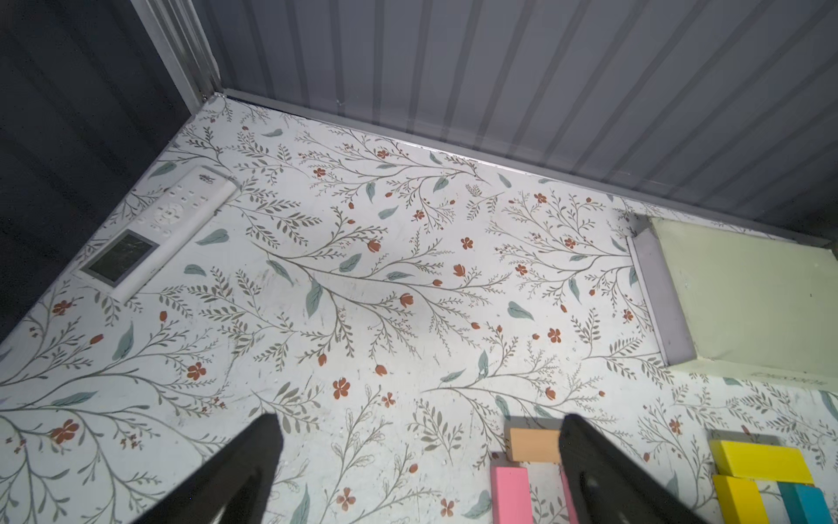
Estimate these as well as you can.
- What's the horizontal offset of the white remote at <158, 232> from the tool tip in this view (mm)? Reply in plain English.
- Looks like 265 millimeters to the left.
- Question for the scene: gripper goes 300 millimeters ahead in its facing direction — is the white remote at <158, 232> still beyond it? True or false?
- False
